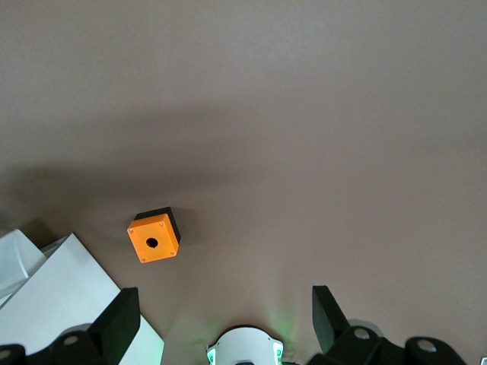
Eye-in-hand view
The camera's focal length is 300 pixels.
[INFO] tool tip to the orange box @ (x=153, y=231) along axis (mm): 374
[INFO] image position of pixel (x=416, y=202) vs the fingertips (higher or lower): higher
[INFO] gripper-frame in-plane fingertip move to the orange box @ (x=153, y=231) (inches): left by 6.1 / down by 2.8
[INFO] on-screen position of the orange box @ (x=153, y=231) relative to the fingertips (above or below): above
